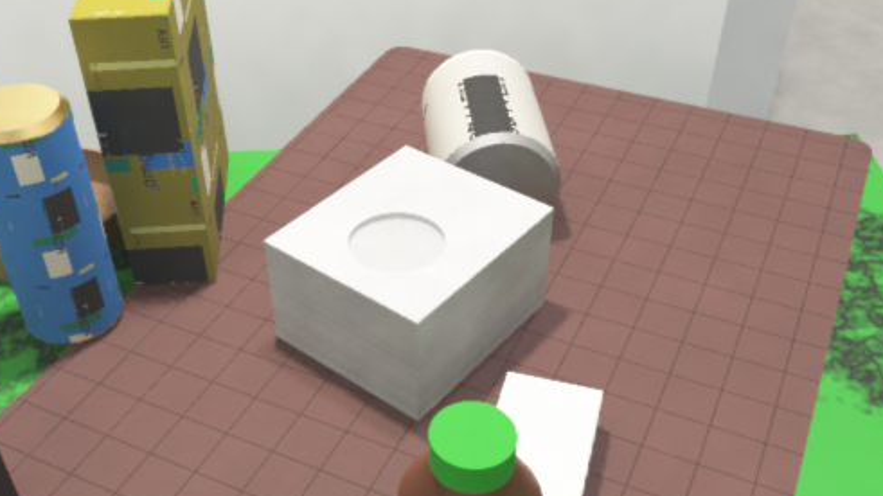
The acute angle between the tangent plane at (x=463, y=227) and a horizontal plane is 0°.
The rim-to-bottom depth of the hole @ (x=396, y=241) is 0.4 cm.
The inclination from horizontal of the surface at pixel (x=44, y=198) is 90°.
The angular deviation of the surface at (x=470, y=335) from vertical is 0°.
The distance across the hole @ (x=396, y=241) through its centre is 5.0 cm.
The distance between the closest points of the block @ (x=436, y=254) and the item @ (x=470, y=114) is 0.7 cm.
